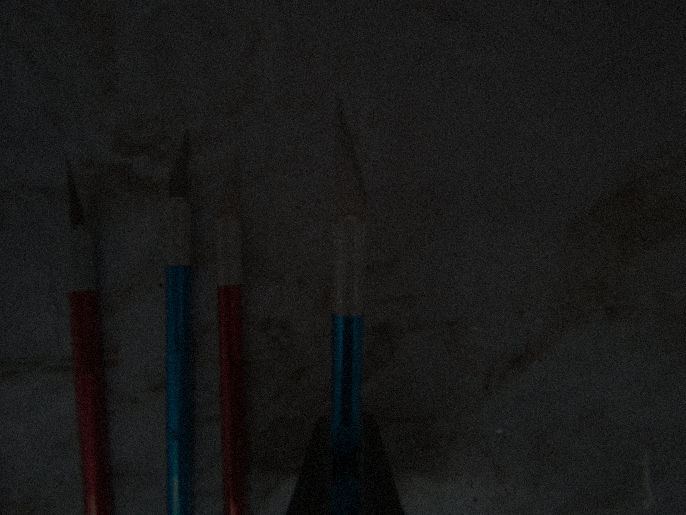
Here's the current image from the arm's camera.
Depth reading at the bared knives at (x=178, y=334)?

95 millimetres

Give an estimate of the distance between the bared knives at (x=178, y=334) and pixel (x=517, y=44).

138 millimetres

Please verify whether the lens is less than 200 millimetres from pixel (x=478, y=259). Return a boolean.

true

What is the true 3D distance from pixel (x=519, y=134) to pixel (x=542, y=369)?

69 millimetres

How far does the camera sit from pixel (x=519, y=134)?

92 millimetres

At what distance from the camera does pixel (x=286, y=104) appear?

97 millimetres

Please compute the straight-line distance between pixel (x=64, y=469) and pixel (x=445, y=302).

152 millimetres

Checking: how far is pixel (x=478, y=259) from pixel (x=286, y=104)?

78 millimetres

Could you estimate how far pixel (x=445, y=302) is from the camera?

94 millimetres

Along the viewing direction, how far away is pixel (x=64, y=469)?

105 millimetres

